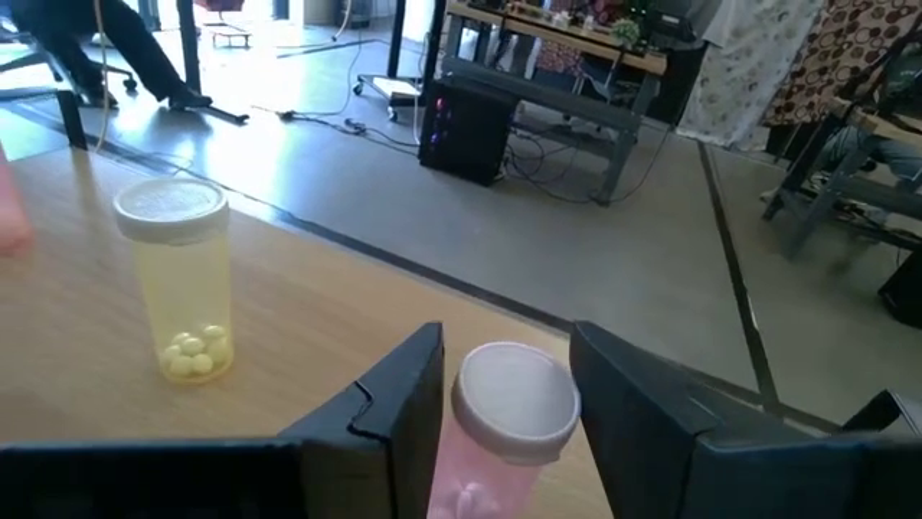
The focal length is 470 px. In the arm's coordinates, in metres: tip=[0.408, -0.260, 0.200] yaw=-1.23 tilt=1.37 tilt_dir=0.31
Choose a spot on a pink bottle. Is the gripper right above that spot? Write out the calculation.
Pink bottle: pixel (496, 424)
Going straight down, the gripper lands at: (471, 482)
Offset right in the picture ~ -0.006 m (measured in the arm's xy plane; from this camera angle, the point appears right of the landing spot)
Offset up in the picture ~ -0.025 m (measured in the arm's xy plane; from this camera angle, the point appears above the landing spot)
Picture right, in the arm's axes = (cos(yaw), sin(yaw)) = (cos(-1.23), sin(-1.23)) = (0.334, -0.942)
Picture up, in the arm's axes = (-sin(yaw), cos(yaw)) = (0.942, 0.334)
Move = offset right * picture right + offset up * picture up = -0.006 * (0.334, -0.942) + (-0.025) * (0.942, 0.334) = (-0.026, -0.003) m
Goal = tip + move = (0.408, -0.260) + (-0.026, -0.003) = (0.382, -0.263) m
Length of the move = sqrt((-0.026)**2 + (-0.003)**2) = 0.026 m
Lined up (within 0.02 m)? 0.026 >= 0.02, so no
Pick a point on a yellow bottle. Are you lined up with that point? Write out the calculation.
Yellow bottle: pixel (176, 278)
Going straight down, the gripper lands at: (471, 482)
Offset right in the picture ~ -0.092 m
Offset up in the picture ~ 0.023 m
Picture right, in the arm's axes = (cos(yaw), sin(yaw)) = (cos(-1.23), sin(-1.23)) = (0.334, -0.942)
Picture up, in the arm's axes = (-sin(yaw), cos(yaw)) = (0.942, 0.334)
Move = offset right * picture right + offset up * picture up = -0.092 * (0.334, -0.942) + 0.023 * (0.942, 0.334) = (-0.009, 0.094) m
Goal = tip + move = (0.408, -0.260) + (-0.009, 0.094) = (0.399, -0.166) m
Length of the move = sqrt((-0.009)**2 + 0.094**2) = 0.094 m
Lined up (within 0.02 m)? 0.094 >= 0.02, so no
